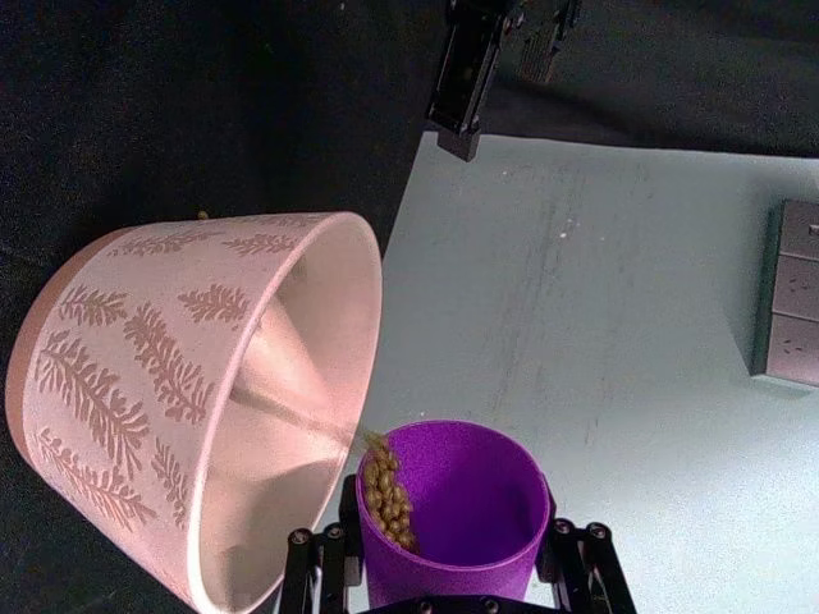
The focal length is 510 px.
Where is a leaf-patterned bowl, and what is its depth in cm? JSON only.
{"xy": [115, 371], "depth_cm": 12.7}
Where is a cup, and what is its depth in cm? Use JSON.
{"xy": [454, 517], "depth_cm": 16.7}
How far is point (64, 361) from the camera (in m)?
0.135
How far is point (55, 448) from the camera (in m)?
0.137
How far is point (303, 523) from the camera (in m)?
0.206
